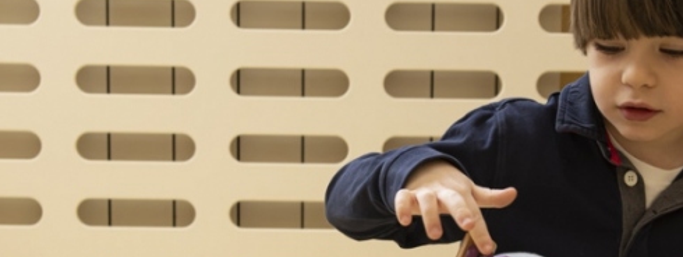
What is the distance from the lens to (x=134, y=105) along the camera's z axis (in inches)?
60.8

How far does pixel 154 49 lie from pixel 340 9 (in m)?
0.26

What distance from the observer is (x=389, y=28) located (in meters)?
1.55

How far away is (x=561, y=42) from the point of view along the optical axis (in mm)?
1537

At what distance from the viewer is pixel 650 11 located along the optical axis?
35.3 inches

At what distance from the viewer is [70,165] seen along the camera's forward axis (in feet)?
5.10

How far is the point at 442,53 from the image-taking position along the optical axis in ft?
5.06

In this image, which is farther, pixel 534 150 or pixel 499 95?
pixel 499 95

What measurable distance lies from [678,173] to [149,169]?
755 millimetres

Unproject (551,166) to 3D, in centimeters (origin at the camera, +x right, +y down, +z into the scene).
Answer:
(17, 3, 98)

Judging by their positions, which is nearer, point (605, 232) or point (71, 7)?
point (605, 232)

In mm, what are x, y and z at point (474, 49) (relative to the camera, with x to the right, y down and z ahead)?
(166, -98, 1542)

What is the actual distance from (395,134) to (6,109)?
1.58 feet

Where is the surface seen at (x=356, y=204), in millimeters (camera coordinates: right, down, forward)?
(11, 55, 894)

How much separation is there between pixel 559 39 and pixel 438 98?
0.17 metres

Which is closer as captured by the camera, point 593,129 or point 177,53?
point 593,129

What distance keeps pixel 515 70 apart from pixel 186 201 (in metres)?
0.47

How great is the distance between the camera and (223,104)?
155 cm

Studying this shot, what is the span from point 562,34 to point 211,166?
0.47 metres

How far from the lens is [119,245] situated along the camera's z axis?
1563 millimetres

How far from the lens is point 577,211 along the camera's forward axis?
0.97m
